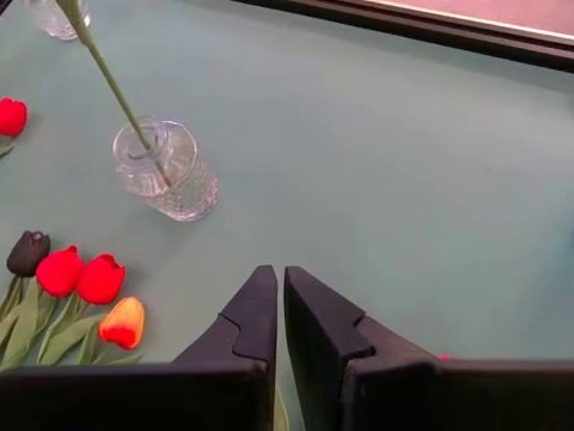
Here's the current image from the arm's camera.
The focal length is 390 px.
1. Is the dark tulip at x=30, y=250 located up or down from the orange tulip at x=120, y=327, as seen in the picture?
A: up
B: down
A
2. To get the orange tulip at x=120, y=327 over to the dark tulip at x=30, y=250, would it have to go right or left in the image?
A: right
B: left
B
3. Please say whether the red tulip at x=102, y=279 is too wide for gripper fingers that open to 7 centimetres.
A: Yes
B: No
B
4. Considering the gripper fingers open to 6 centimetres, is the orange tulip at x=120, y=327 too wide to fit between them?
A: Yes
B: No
B
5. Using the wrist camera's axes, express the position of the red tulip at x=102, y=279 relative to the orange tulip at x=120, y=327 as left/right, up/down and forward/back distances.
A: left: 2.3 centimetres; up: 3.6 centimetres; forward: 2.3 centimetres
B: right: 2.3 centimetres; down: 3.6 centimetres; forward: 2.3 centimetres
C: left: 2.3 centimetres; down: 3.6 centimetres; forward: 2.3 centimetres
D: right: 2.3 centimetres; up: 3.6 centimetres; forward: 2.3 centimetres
A
